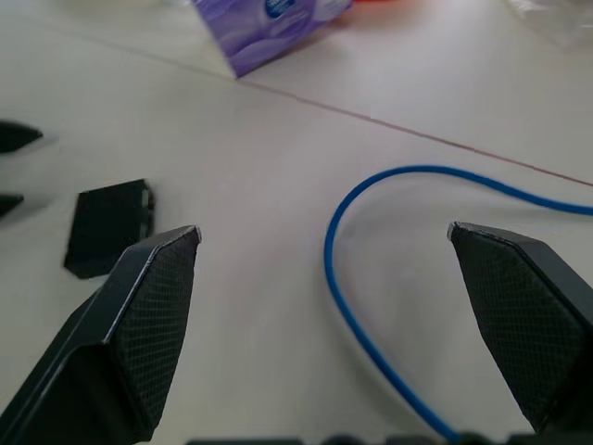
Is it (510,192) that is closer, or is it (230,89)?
(510,192)

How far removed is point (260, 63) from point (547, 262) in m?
0.280

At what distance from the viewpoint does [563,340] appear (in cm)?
6.0

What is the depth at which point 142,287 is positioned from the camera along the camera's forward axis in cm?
6.6

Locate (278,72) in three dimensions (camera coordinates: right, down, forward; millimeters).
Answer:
(-11, -121, 295)

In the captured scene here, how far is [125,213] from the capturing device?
212 mm

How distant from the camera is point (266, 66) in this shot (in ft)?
0.995

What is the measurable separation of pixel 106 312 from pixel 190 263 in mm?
34

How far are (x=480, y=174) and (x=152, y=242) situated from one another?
180mm

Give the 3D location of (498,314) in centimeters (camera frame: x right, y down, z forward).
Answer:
(4.4, 2.0, 7.8)

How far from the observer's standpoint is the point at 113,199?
22.1 cm

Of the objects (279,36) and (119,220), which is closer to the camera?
(119,220)

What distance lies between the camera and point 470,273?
9.3 centimetres

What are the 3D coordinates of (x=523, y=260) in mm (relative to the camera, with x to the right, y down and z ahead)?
(45, 7, 71)

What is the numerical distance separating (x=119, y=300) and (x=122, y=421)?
21 mm

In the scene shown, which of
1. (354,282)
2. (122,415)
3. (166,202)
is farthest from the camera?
(166,202)

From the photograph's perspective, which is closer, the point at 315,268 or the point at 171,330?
the point at 171,330

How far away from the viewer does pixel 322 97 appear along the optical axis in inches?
10.48

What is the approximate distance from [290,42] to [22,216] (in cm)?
23.8

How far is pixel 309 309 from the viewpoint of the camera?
0.540ft

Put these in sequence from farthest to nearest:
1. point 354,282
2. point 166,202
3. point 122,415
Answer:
point 166,202, point 354,282, point 122,415

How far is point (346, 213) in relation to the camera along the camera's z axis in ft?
0.638

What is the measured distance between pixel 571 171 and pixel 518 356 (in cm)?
16.9
